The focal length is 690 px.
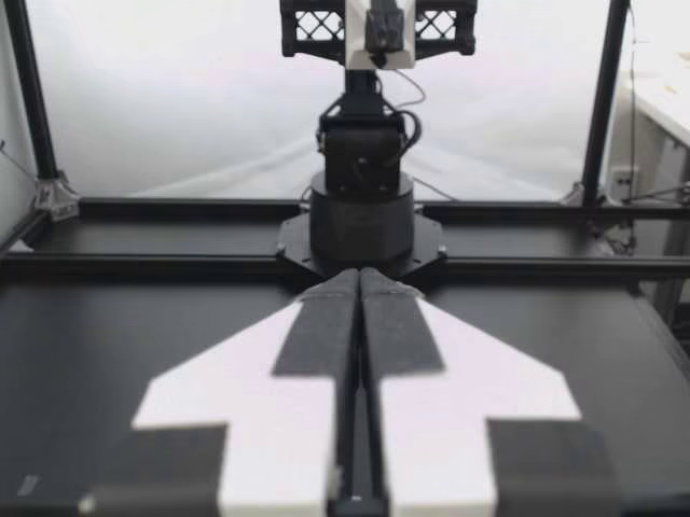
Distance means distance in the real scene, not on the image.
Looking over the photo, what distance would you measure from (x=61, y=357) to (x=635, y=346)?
0.554 m

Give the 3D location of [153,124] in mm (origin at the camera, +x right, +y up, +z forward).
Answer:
(-316, 194, 1020)

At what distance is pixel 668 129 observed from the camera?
1249 millimetres

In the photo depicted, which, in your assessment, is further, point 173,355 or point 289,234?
point 289,234

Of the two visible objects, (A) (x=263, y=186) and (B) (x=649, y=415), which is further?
(A) (x=263, y=186)

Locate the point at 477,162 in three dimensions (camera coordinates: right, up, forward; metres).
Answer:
(0.174, 0.146, 1.083)

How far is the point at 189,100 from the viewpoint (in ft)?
3.355

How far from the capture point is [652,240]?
131.1 centimetres

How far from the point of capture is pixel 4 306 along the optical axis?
0.739 m

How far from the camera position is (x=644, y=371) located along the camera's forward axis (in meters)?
0.638

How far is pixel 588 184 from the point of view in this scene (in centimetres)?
93.3

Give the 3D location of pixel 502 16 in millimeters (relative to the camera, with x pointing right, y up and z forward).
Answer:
(192, 336, 967)

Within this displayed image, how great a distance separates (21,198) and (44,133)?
0.093 m

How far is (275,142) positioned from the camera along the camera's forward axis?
110.0 cm

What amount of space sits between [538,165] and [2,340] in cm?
76.2

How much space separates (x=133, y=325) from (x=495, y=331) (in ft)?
1.210

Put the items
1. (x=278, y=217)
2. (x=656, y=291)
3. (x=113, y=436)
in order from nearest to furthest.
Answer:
(x=113, y=436)
(x=278, y=217)
(x=656, y=291)

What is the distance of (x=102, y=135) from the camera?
3.265 ft

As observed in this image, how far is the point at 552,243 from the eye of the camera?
873 mm

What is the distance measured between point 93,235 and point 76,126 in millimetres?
184

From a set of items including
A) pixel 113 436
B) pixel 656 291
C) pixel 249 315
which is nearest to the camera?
pixel 113 436

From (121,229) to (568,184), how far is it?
65.4 cm

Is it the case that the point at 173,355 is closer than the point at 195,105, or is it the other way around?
the point at 173,355
